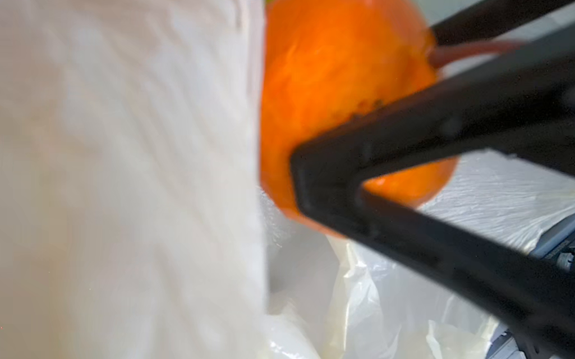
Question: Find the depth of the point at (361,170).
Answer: approximately 81 millimetres

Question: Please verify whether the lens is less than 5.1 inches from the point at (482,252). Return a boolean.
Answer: true

